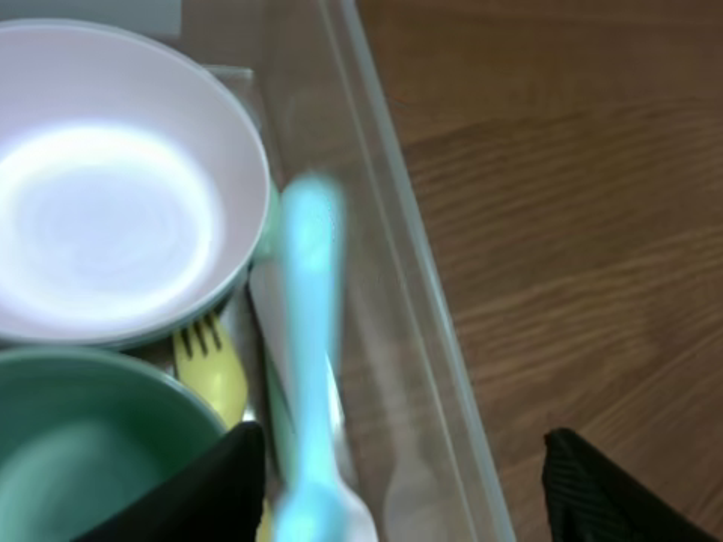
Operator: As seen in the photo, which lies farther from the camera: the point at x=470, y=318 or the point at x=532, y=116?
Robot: The point at x=532, y=116 is farther.
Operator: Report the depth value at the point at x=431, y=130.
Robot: Roughly 32.0 cm.
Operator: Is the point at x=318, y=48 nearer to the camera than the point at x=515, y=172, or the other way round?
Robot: Looks like the point at x=318, y=48.
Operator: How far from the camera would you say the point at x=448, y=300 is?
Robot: 28.2 cm.
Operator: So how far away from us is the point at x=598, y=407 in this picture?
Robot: About 29.4 cm from the camera.
